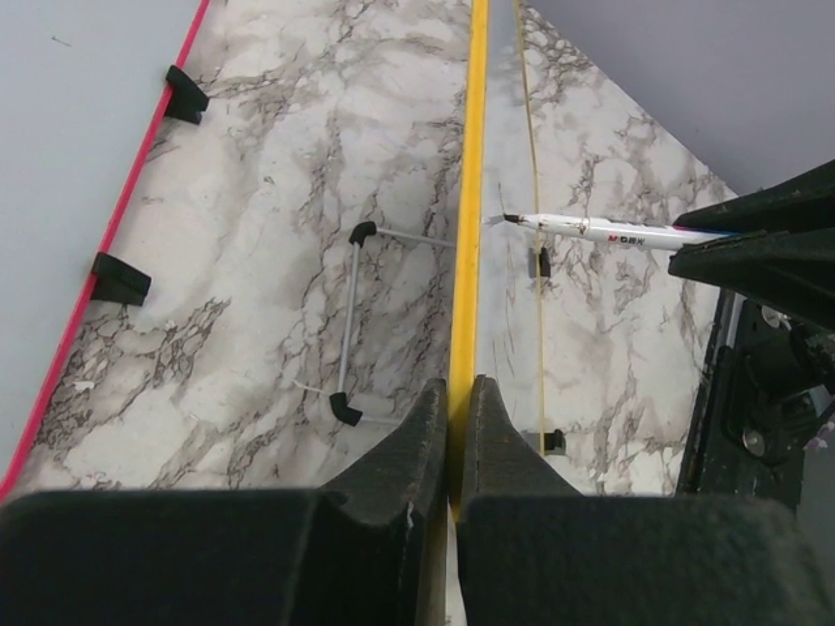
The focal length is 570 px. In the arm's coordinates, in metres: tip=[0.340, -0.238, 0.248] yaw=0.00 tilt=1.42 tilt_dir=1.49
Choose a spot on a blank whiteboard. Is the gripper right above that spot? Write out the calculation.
Blank whiteboard: at (48, 65)
Where the gripper would land: (290, 530)
Offset right in the image ≈ -0.170 m
Offset up in the image ≈ 0.197 m
Image right, in the arm's axes = (cos(yaw), sin(yaw)) = (cos(0.00), sin(0.00)) = (1.000, 0.000)
Image up, in the arm's axes = (-sin(yaw), cos(yaw)) = (0.000, 1.000)
Move = offset right · image right + offset up · image up = -0.170 · (1.000, 0.000) + 0.197 · (0.000, 1.000) = (-0.170, 0.197) m
New position = tip + move = (0.340, -0.238) + (-0.170, 0.197) = (0.170, -0.041) m
Distance to move = √((-0.170)² + 0.197²) = 0.260 m
Lined up (within 0.02 m)? 0.260 ≥ 0.02, so no
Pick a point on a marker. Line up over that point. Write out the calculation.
Marker: at (594, 228)
Where the gripper would land: (290, 530)
Offset right in the image ≈ 0.066 m
Offset up in the image ≈ 0.091 m
Image right, in the arm's axes = (cos(yaw), sin(yaw)) = (cos(0.00), sin(0.00)) = (1.000, 0.000)
Image up, in the arm's axes = (-sin(yaw), cos(yaw)) = (0.000, 1.000)
Move = offset right · image right + offset up · image up = 0.066 · (1.000, 0.000) + 0.091 · (0.000, 1.000) = (0.066, 0.091) m
New position = tip + move = (0.340, -0.238) + (0.066, 0.091) = (0.406, -0.147) m
Distance to move = √(0.066² + 0.091²) = 0.112 m
Lined up to begin with (within 0.02 m)? 0.112 ≥ 0.02, so no
